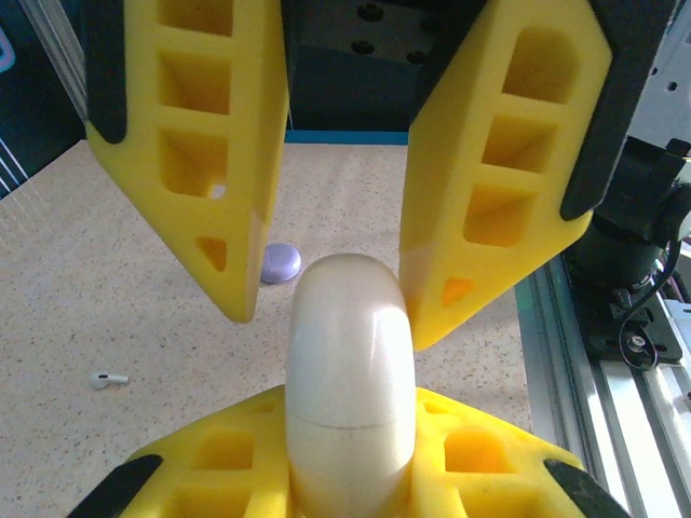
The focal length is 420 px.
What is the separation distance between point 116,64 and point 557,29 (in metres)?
0.06

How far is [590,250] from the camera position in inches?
14.87

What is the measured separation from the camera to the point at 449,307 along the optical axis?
7.3 cm

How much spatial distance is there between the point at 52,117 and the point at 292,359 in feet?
2.71

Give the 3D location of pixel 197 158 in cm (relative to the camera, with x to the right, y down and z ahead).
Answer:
(-2.6, -1.7, 7.3)

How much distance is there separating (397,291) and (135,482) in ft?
0.15

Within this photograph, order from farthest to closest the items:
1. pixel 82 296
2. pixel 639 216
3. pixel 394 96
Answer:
pixel 394 96, pixel 82 296, pixel 639 216

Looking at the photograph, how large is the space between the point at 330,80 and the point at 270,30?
63.2cm

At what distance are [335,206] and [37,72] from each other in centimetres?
54.3

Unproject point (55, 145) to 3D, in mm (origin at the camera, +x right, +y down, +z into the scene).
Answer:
(-485, -190, 696)

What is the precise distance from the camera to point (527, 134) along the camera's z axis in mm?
68

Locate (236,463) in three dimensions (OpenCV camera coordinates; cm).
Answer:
(-1.8, 3.4, 6.9)

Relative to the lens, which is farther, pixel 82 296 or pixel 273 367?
pixel 82 296

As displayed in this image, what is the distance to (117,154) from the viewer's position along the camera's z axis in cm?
6.4

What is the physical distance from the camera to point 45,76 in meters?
0.67

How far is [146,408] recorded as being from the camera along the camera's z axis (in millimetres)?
343

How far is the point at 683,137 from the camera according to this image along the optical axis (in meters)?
0.28

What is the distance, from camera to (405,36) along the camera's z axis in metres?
0.11

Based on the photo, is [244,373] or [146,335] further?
[146,335]

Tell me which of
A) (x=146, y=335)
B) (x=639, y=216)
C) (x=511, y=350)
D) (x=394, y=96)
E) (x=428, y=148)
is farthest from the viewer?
(x=394, y=96)

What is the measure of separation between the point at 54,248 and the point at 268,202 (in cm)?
54.5

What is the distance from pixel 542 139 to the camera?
2.66 inches

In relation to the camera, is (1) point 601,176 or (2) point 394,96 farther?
(2) point 394,96
